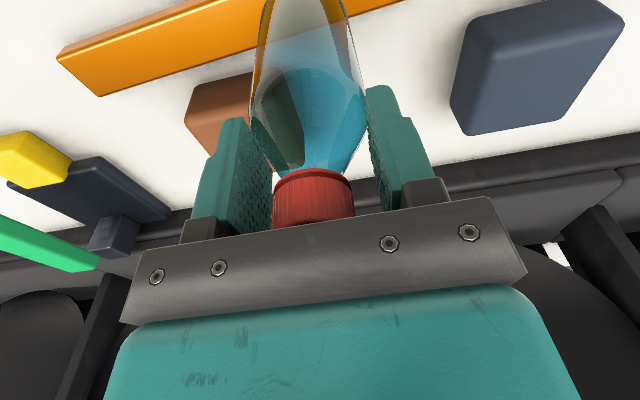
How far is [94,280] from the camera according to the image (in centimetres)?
44.4

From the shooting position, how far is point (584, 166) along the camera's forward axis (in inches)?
11.62

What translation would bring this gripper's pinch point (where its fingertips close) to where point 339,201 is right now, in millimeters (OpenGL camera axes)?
(10, -31, 40)

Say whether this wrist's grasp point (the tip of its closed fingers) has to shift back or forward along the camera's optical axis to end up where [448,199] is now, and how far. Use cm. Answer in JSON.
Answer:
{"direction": "back", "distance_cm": 5.6}

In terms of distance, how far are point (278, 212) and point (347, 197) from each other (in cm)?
2.4

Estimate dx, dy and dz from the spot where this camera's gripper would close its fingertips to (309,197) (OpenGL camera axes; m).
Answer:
(0.000, -0.030, 0.043)

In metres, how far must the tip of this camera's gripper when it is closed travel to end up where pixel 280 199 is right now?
0.049

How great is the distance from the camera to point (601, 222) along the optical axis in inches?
12.24

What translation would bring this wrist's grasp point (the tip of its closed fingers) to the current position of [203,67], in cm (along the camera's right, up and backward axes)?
(-9.1, 7.6, -9.0)

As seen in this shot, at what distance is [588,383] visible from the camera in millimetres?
265

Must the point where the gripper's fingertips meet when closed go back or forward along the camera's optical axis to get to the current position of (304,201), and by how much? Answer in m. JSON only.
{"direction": "back", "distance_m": 0.043}

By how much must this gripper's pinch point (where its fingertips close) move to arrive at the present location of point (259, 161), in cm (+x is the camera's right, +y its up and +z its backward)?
(-2.5, -1.3, 0.0)

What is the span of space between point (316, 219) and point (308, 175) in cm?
1.8

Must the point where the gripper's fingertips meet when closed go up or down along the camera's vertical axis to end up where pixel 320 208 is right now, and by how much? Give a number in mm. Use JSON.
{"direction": "down", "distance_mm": 33}

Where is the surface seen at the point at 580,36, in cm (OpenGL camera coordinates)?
(15.9, 10.0, -16.4)

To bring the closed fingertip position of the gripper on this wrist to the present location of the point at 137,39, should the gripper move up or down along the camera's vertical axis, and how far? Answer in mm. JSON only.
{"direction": "up", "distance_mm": 77}

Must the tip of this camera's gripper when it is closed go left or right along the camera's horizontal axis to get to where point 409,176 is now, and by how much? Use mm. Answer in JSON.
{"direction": "right", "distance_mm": 30}

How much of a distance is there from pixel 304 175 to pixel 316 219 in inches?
0.73

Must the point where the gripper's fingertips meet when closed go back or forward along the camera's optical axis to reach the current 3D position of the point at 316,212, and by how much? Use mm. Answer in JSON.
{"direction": "back", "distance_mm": 46}

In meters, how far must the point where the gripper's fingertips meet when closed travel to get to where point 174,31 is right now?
0.132
